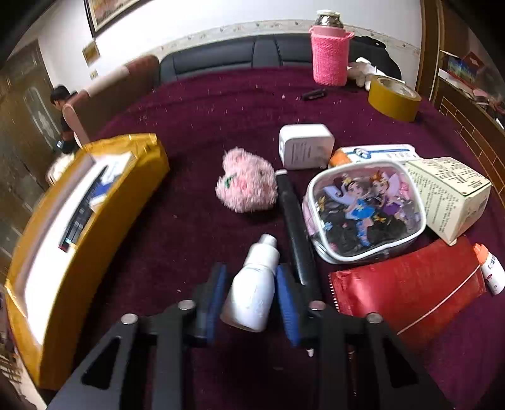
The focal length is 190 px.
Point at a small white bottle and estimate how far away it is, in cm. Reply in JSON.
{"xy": [253, 288], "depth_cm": 10.0}
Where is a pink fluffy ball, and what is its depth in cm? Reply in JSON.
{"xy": [246, 188], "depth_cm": 14.1}
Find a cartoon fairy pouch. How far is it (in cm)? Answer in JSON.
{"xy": [362, 214], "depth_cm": 11.5}
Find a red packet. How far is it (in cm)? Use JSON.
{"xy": [410, 284], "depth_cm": 8.8}
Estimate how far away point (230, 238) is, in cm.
15.2
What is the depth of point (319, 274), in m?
0.12
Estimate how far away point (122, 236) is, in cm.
16.0
